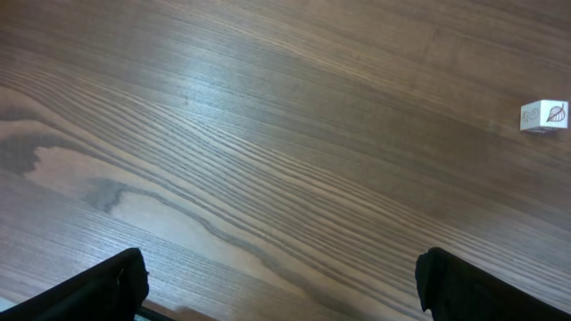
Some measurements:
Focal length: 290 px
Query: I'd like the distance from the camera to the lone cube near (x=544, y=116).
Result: 0.319 meters
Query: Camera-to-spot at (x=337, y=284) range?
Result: 0.340 meters
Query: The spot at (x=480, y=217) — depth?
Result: 0.340 meters
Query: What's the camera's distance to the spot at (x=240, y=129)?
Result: 0.362 meters
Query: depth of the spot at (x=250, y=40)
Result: 0.373 meters
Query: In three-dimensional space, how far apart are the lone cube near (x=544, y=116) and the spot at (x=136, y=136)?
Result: 0.482 meters
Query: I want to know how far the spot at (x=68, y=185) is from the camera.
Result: 0.366 meters
